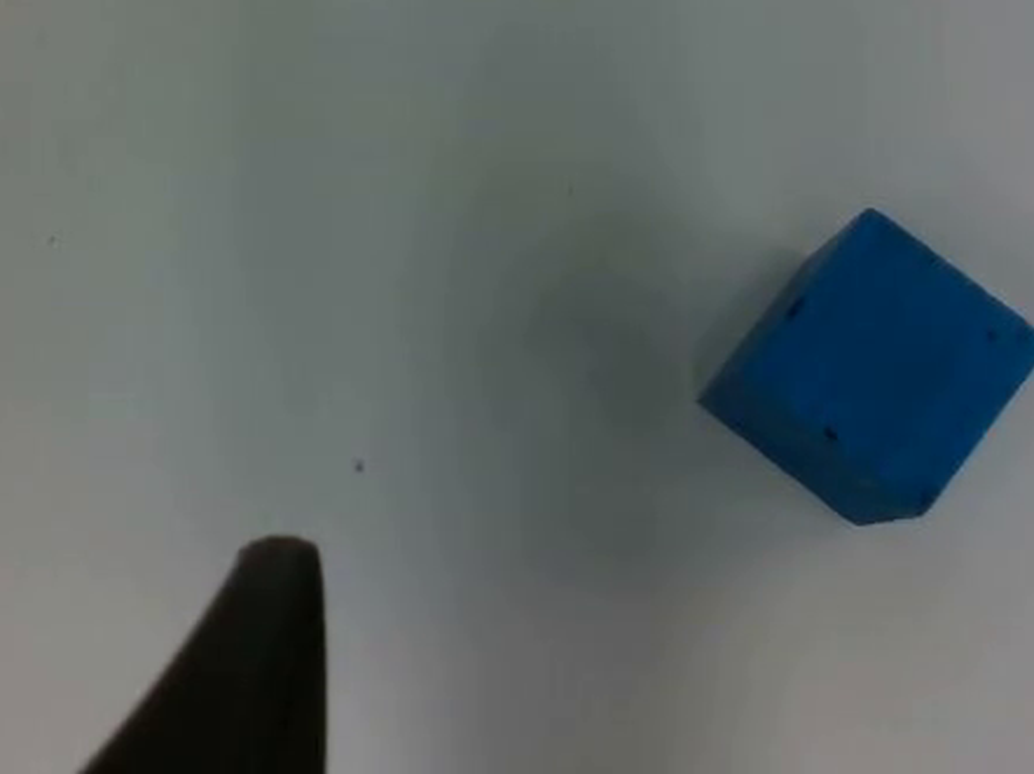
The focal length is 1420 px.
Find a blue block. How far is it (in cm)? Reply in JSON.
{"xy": [878, 365], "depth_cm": 30.8}
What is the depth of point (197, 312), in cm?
36.6
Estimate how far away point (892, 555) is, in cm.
34.9
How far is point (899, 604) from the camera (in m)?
0.346
